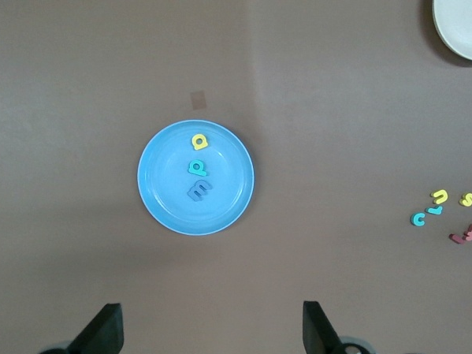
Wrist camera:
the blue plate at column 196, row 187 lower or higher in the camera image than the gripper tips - Higher
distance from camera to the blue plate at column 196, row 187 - 54 cm
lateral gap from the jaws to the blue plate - Left by 5 cm
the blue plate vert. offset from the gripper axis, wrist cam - Up by 4 cm
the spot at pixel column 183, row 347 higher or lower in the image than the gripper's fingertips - Lower
